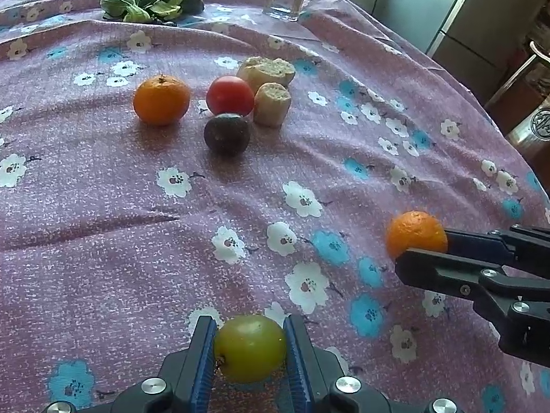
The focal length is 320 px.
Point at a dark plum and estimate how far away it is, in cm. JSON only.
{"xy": [227, 133], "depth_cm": 17.9}
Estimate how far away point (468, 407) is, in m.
0.139
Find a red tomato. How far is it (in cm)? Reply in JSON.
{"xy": [230, 96], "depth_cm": 19.5}
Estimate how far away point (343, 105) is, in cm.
26.8
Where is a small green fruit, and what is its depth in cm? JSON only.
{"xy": [249, 347], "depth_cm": 10.6}
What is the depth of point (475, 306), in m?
0.117
